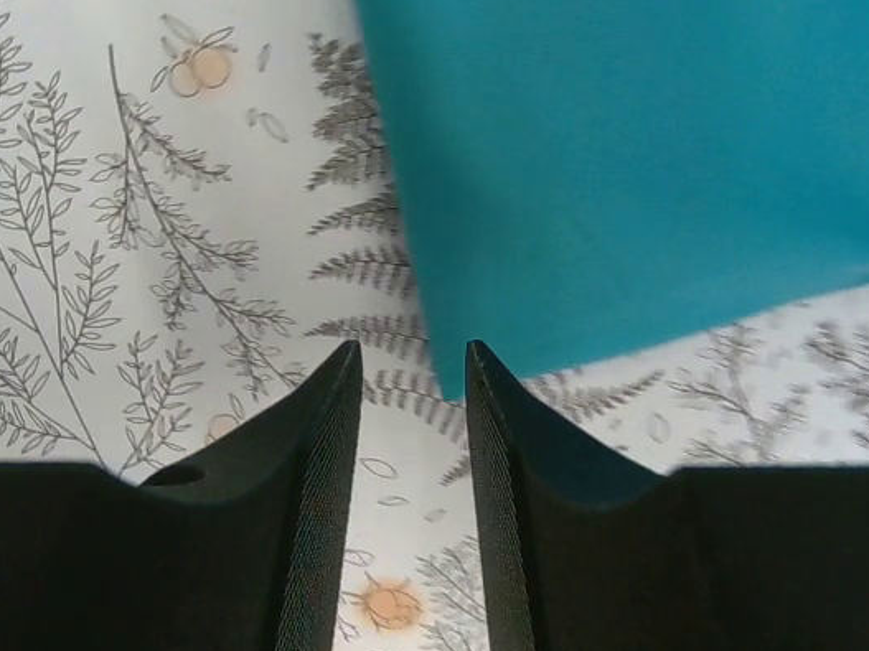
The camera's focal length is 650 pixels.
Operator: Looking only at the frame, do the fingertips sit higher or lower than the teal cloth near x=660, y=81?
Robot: lower
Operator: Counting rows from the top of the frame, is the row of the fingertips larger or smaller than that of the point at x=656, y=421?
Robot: smaller
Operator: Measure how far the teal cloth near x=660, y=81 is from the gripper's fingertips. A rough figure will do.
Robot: about 4 in
